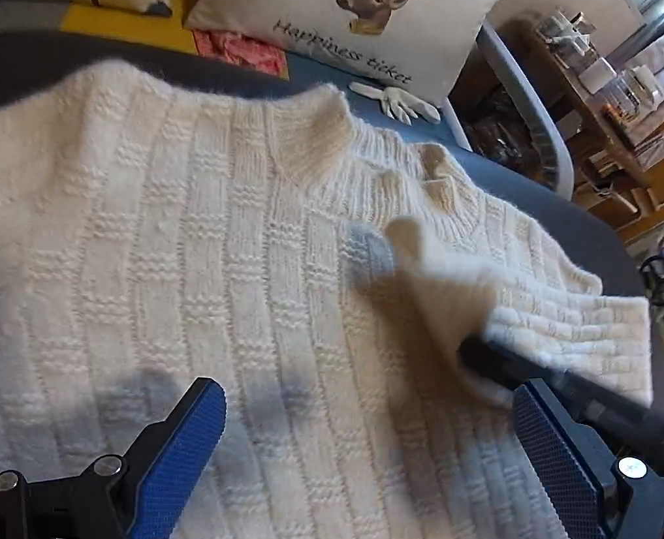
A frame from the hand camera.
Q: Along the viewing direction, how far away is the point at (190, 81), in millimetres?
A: 215 mm, roughly.
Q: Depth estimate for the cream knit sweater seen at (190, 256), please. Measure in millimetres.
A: Roughly 158 mm.
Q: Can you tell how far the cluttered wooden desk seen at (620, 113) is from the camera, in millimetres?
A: 971 mm or so.
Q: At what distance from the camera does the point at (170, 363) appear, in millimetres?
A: Around 136 mm.
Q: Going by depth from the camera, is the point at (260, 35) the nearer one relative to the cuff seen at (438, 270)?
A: no
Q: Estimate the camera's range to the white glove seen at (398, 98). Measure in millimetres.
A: 672 mm from the camera.
